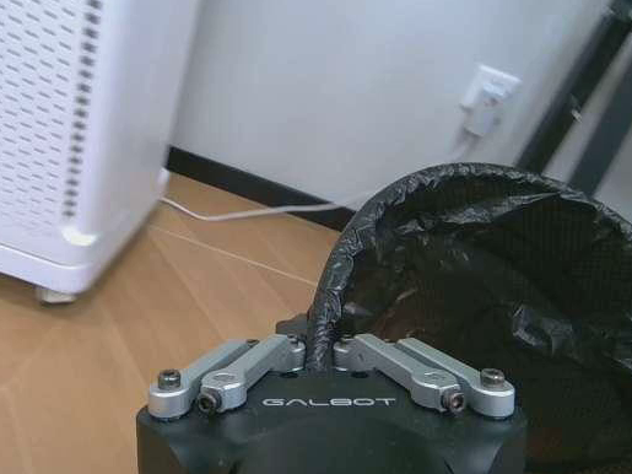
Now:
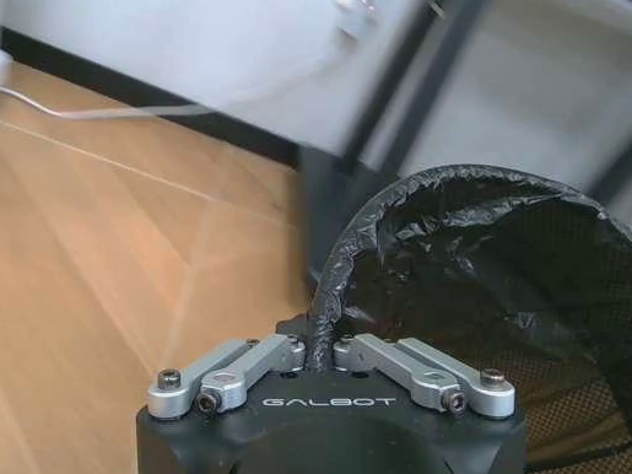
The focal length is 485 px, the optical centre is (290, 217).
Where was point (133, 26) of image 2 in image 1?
[268, 134]
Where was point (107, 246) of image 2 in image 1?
hidden
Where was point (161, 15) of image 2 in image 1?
[295, 124]
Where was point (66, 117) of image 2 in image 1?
[212, 219]
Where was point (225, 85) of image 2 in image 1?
[351, 183]
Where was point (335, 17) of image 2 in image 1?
[461, 119]
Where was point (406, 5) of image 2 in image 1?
[532, 105]
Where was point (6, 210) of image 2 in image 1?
[180, 317]
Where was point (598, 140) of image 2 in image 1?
out of view
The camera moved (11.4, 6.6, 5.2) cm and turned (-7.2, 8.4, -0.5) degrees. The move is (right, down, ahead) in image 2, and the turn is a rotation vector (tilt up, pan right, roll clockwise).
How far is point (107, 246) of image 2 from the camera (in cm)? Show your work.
Match in image 1: hidden, so can't triangulate
Depth: about 66.8 cm
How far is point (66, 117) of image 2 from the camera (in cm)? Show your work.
Match in image 1: (212, 219)
Lens distortion: small
With the camera's turn undone = (212, 219) rotated by (7.2, -8.4, 0.5) degrees = (136, 156)
Parallax in x = 136 - 66 = 70 px
Pixels from centre = 136 - 290 = -154 px
Depth = (focal length * move right - pixels from centre * move ahead) / parallax = (485 * 11.4 - (-154) * 5.2) / 70 = (5529 - (-800.8)) / 70 = 6329.8 / 70 = 90.4 cm
